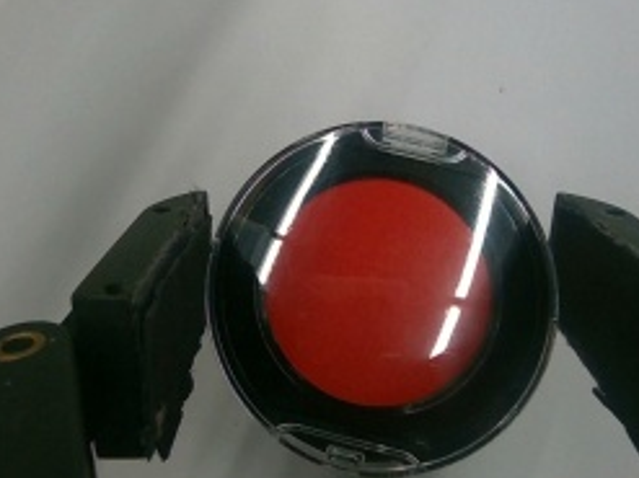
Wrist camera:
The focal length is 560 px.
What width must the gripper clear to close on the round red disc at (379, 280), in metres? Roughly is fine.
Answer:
Best guess: 0.03 metres.
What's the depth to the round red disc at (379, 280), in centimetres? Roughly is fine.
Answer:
I'd estimate 8 centimetres.
